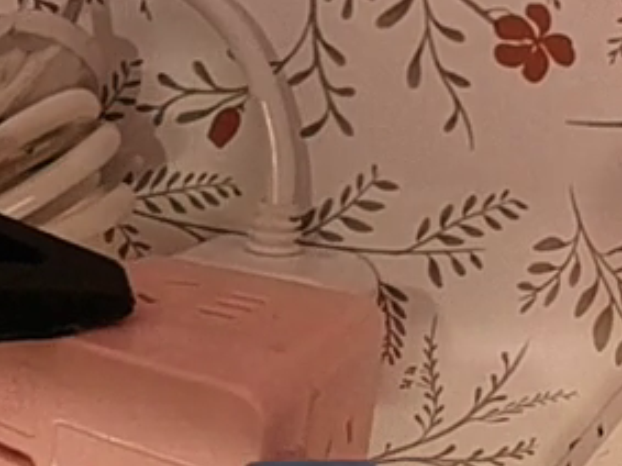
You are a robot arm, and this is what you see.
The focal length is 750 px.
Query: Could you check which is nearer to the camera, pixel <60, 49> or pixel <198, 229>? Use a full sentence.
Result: From the camera's viewpoint, the closer of pixel <60, 49> and pixel <198, 229> is pixel <60, 49>.
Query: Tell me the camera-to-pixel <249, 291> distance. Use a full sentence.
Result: Pixel <249, 291> appears at a camera distance of 0.136 m.
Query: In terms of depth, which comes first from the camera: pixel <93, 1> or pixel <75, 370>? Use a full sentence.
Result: Depth-wise, of pixel <93, 1> and pixel <75, 370>, the nearer is pixel <75, 370>.
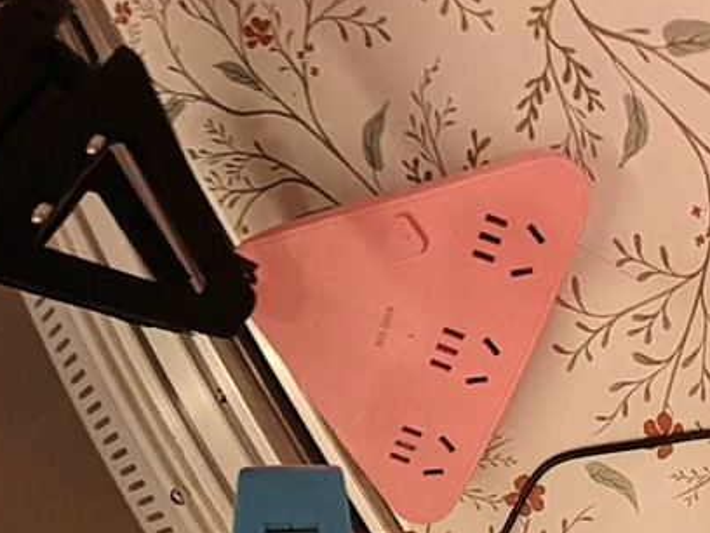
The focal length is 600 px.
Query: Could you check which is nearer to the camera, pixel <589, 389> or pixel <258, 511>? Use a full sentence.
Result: From the camera's viewpoint, the closer of pixel <589, 389> and pixel <258, 511> is pixel <258, 511>.
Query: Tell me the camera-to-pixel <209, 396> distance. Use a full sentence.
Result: Pixel <209, 396> appears at a camera distance of 0.297 m.
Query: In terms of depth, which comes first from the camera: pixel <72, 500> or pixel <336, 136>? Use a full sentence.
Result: Depth-wise, of pixel <72, 500> and pixel <336, 136>, the nearer is pixel <336, 136>.
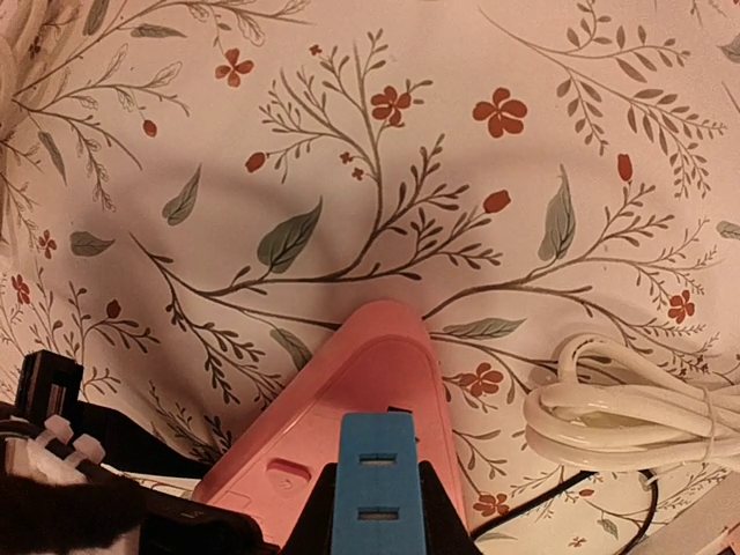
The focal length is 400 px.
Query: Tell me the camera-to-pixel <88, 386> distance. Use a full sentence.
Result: Pixel <88, 386> appears at a camera distance of 0.175 m.
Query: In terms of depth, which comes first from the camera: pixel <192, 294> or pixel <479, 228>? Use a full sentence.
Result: Depth-wise, of pixel <192, 294> and pixel <479, 228>, the nearer is pixel <479, 228>.
